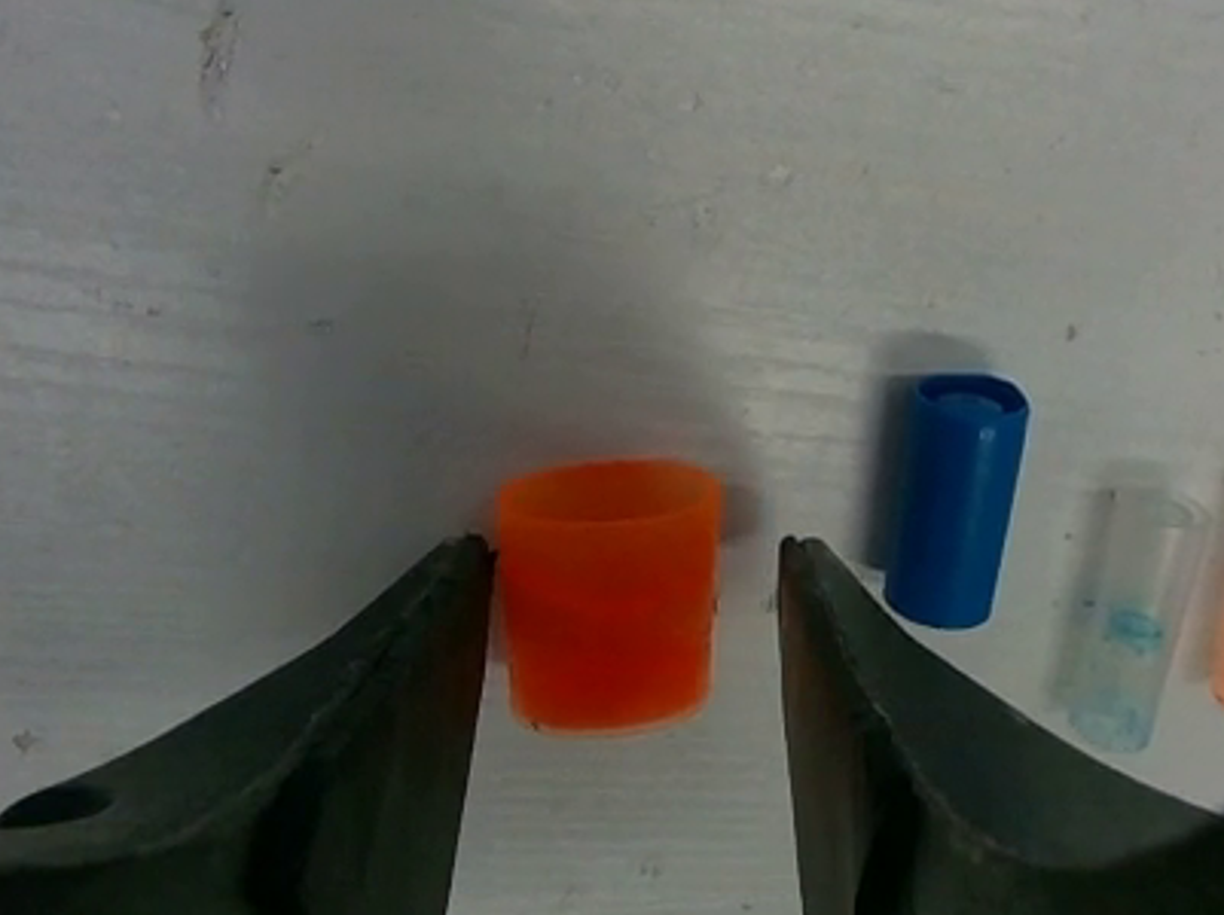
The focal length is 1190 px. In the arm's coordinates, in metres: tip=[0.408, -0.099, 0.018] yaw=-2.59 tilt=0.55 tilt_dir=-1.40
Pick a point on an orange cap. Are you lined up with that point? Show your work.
Orange cap: pixel (612, 541)
Spot straight below the gripper: (649, 562)
Error right in the picture ≈ -0.006 m
Error up in the picture ≈ 0.008 m
Picture right, in the arm's axes = (cos(yaw), sin(yaw)) = (cos(-2.59), sin(-2.59)) = (-0.852, -0.524)
Picture up, in the arm's axes = (-sin(yaw), cos(yaw)) = (0.524, -0.852)
Move = error right × picture right + error up × picture up = -0.006 × (-0.852, -0.524) + 0.008 × (0.524, -0.852) = (0.009, -0.004) m
Target = tip + move = (0.408, -0.099) + (0.009, -0.004) = (0.417, -0.103) m
Length of the move = √(0.009² + (-0.004)²) = 0.010 m
Lined up (within 0.02 m)? 0.010 < 0.02, so yes
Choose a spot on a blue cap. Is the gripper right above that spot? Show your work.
Blue cap: pixel (972, 416)
Spot straight below the gripper: (649, 562)
Error right in the picture ≈ 0.040 m
Error up in the picture ≈ 0.018 m
Picture right, in the arm's axes = (cos(yaw), sin(yaw)) = (cos(-2.59), sin(-2.59)) = (-0.852, -0.524)
Picture up, in the arm's axes = (-sin(yaw), cos(yaw)) = (0.524, -0.852)
Move = error right × picture right + error up × picture up = 0.040 × (-0.852, -0.524) + 0.018 × (0.524, -0.852) = (-0.025, -0.036) m
Target = tip + move = (0.408, -0.099) + (-0.025, -0.036) = (0.383, -0.135) m
Length of the move = √((-0.025)² + (-0.036)²) = 0.044 m
Lined up (within 0.02 m)? 0.044 ≥ 0.02, so no
